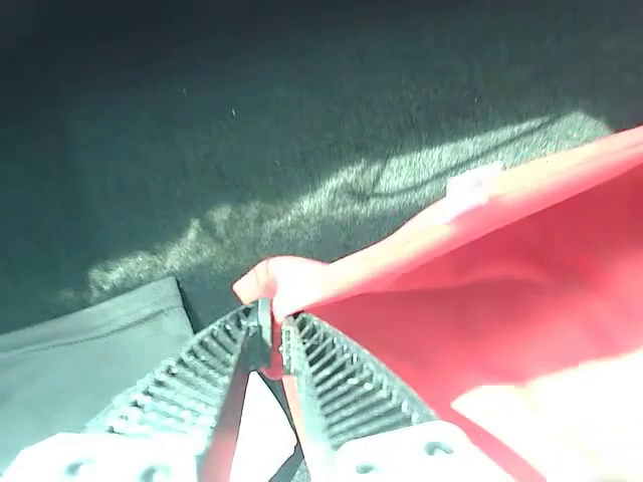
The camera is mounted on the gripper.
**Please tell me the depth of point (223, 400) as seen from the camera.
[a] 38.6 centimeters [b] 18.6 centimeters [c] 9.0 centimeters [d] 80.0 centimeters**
c

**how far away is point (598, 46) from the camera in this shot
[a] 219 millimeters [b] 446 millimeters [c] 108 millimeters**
a

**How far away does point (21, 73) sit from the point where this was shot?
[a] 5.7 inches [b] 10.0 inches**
b

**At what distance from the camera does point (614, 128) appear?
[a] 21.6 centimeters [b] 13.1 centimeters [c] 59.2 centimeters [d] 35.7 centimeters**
a

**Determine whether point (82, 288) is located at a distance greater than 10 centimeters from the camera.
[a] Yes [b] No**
a

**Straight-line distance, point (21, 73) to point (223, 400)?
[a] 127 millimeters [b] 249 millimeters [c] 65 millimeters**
b

